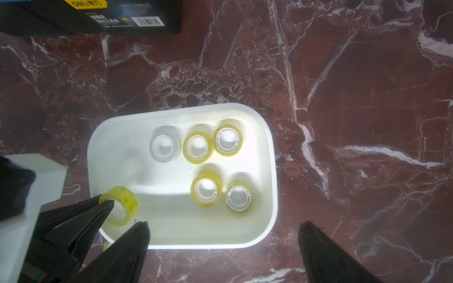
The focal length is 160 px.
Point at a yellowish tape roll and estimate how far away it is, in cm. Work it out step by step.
Position in the image: (227, 138)
Edge pixels: (213, 142), (242, 137)
Apparent size = sqrt((242 - 213)^2 + (142 - 137)^2) = 29 px
True size ≈ 4.4 cm
Depth = focal length * true size / apparent size = 160 * 4.4 / 29 = 24.3 cm
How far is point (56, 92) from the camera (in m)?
0.29
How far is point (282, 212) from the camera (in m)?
0.25
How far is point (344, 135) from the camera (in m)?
0.24
